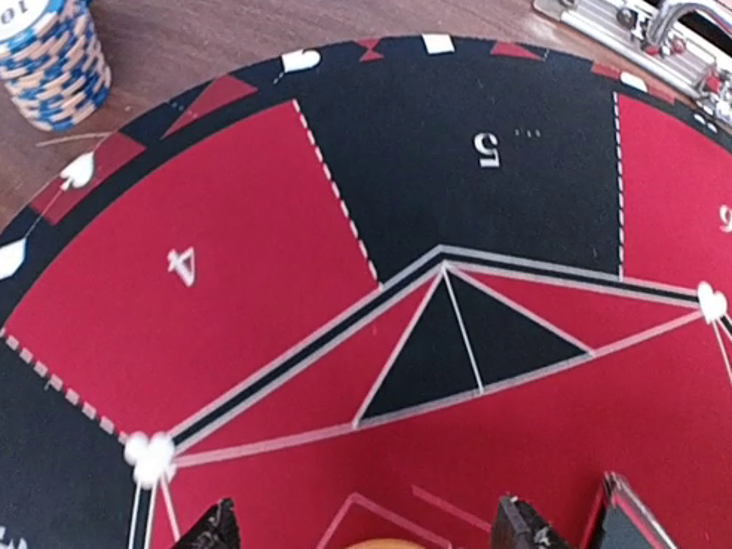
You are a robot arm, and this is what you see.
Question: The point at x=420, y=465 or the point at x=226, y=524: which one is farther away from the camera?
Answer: the point at x=420, y=465

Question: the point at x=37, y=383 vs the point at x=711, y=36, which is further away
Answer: the point at x=711, y=36

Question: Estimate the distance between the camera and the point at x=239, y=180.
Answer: 166 millimetres

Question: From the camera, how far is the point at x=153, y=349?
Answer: 146 millimetres

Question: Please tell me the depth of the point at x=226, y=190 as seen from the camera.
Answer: 164 millimetres

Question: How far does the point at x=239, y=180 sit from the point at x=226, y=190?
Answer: 6 millimetres

